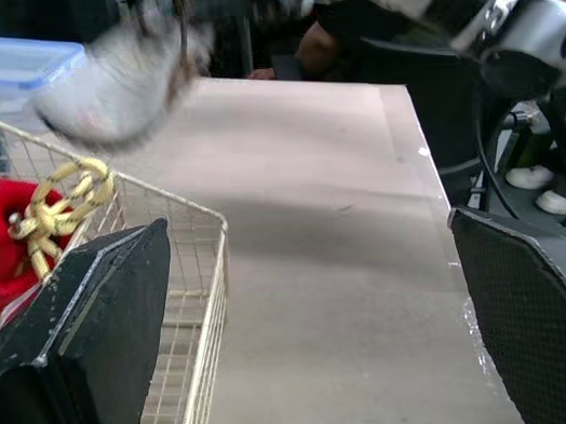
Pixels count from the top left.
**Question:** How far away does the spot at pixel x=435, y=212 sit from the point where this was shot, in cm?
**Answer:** 43.4 cm.

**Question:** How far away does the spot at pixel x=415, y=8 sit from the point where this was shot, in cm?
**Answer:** 31.2 cm.

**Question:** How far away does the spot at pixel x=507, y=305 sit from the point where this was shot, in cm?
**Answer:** 8.0 cm.

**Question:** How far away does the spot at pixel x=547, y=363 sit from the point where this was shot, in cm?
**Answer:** 6.9 cm.

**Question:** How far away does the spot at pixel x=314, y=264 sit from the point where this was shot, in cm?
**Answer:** 37.5 cm.

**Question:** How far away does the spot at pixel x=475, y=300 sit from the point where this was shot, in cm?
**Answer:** 9.3 cm.

